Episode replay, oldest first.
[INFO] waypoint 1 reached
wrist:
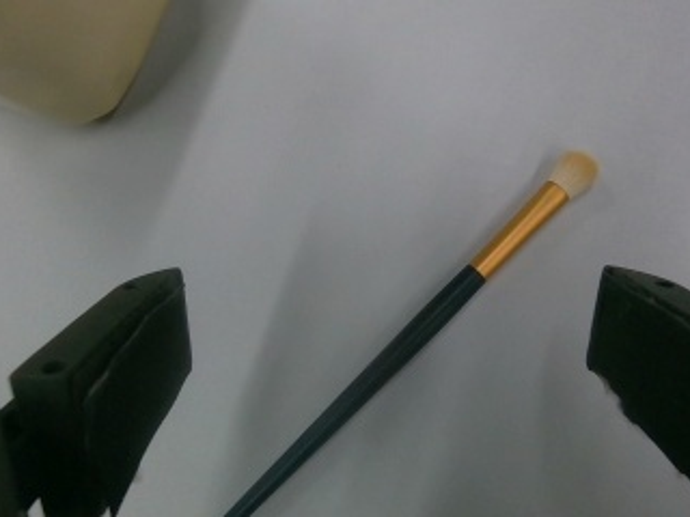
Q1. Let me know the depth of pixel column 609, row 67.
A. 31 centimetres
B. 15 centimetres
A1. B.

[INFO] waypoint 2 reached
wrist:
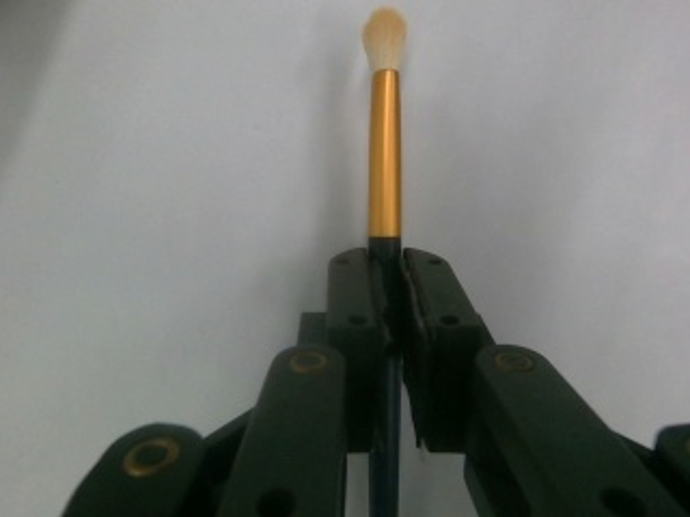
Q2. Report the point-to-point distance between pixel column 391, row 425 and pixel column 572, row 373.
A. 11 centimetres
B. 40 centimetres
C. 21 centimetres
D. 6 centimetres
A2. D.

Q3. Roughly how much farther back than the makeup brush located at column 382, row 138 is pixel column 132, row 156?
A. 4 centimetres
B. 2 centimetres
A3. B.

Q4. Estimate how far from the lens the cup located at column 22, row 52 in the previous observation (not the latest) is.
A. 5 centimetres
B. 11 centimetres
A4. B.

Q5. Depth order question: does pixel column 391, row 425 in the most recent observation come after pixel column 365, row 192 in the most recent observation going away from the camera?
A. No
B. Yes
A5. A.

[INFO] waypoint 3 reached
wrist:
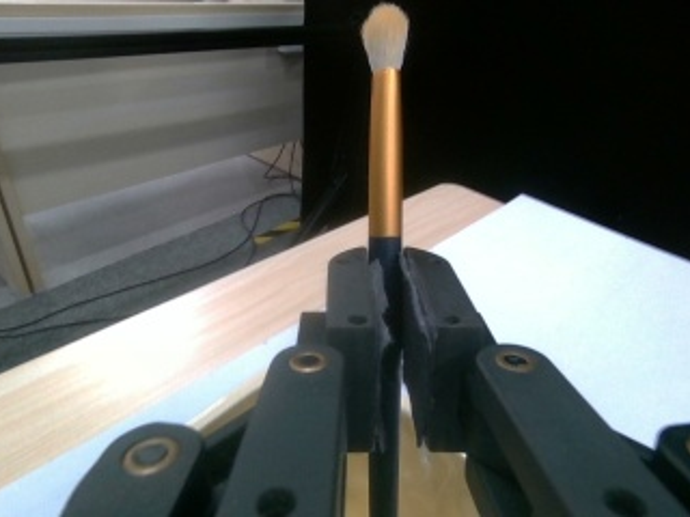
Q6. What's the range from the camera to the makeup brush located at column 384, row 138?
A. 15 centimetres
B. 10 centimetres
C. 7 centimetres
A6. B.

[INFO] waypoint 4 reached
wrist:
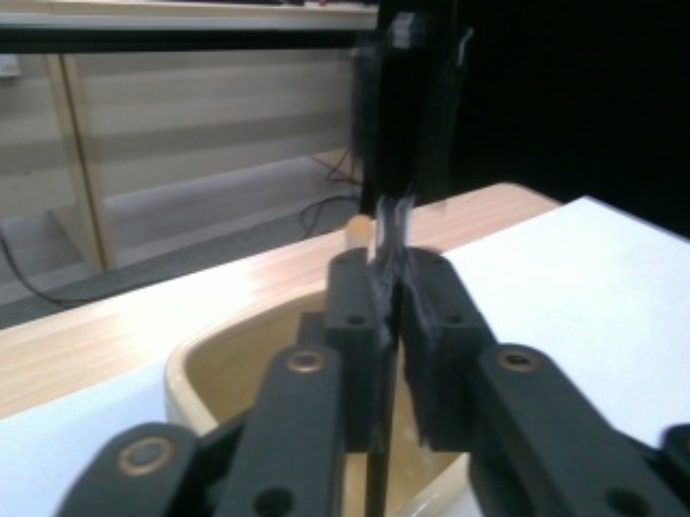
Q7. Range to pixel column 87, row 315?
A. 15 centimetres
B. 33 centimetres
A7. B.

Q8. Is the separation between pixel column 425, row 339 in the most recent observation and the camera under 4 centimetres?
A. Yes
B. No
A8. B.

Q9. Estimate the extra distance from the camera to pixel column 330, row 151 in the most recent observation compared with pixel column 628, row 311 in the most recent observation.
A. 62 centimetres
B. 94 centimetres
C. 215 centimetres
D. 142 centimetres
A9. D.

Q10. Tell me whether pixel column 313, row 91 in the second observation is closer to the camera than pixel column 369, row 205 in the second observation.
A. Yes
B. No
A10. B.

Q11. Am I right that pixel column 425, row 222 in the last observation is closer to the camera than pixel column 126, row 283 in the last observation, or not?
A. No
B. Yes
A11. B.

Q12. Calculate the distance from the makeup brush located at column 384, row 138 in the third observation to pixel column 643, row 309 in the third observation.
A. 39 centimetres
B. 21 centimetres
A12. A.

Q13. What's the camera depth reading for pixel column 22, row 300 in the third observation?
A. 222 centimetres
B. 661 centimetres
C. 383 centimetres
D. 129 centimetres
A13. D.

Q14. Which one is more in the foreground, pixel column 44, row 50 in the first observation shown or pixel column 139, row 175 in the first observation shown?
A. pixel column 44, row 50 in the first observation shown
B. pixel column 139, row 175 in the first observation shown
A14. A.

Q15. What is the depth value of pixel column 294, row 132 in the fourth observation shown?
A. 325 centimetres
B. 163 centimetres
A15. B.

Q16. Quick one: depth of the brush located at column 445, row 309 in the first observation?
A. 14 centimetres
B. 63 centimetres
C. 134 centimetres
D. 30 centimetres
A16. A.

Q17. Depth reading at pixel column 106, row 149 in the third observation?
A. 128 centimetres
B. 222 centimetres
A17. A.

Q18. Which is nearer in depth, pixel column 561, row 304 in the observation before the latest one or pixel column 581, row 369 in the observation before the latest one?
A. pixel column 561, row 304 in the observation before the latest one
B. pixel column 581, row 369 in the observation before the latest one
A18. B.

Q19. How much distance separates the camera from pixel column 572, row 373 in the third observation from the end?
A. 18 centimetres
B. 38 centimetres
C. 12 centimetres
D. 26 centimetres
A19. C.

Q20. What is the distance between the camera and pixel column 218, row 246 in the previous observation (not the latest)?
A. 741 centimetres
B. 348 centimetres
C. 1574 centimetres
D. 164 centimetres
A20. D.

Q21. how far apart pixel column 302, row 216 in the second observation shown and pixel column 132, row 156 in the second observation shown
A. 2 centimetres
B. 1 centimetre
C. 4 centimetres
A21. C.

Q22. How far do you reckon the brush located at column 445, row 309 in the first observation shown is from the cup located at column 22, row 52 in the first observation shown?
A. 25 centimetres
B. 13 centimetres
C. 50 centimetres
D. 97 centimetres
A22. B.

